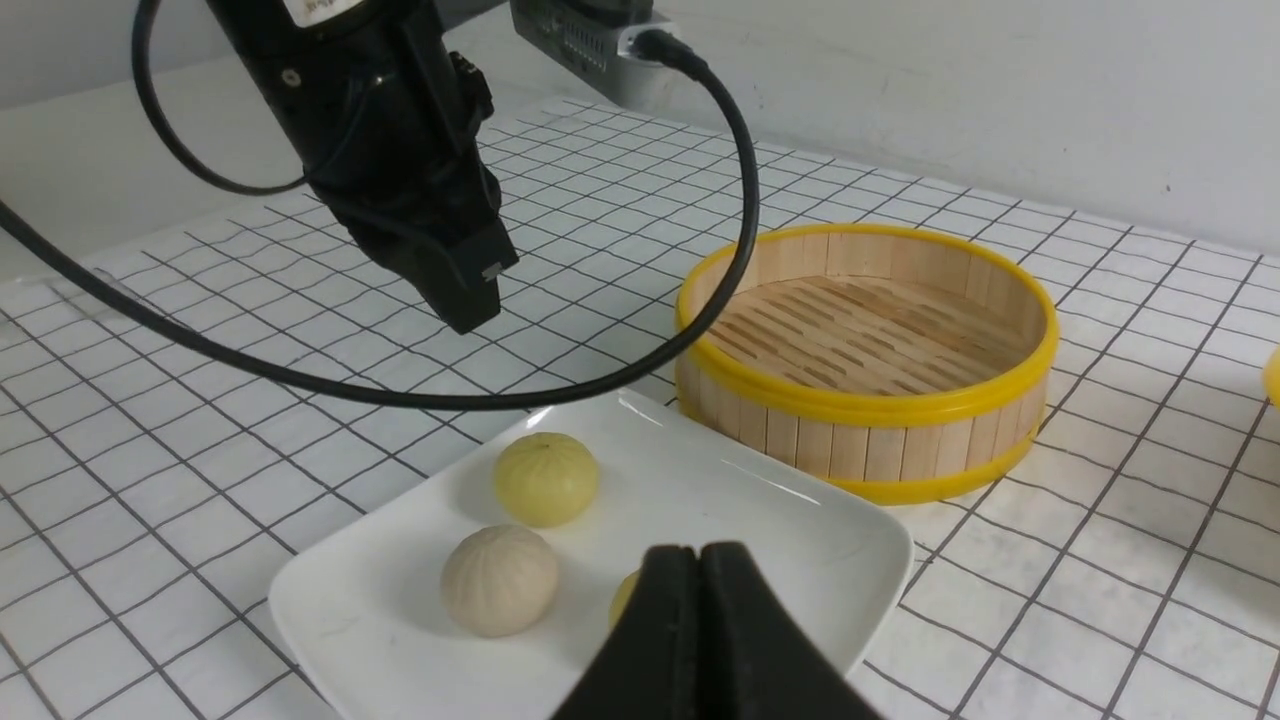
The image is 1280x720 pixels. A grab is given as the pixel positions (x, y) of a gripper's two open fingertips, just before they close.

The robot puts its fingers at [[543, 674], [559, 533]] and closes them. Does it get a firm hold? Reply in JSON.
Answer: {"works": false, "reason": "slips"}

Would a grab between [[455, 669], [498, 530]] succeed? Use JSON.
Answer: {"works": true}

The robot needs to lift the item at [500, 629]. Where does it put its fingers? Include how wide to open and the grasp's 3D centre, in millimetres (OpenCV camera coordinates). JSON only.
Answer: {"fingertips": [[423, 617], [583, 573]], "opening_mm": 74, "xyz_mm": [-70, 100, 416]}

